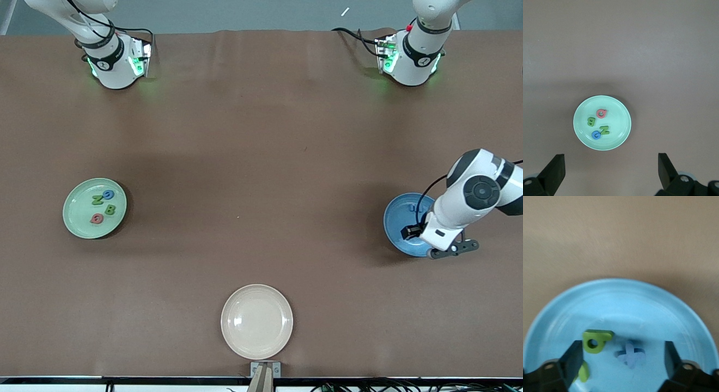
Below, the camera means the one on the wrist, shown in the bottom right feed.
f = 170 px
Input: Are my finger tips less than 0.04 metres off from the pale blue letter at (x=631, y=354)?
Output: yes
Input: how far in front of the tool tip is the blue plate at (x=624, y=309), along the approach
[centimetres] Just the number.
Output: 1.8
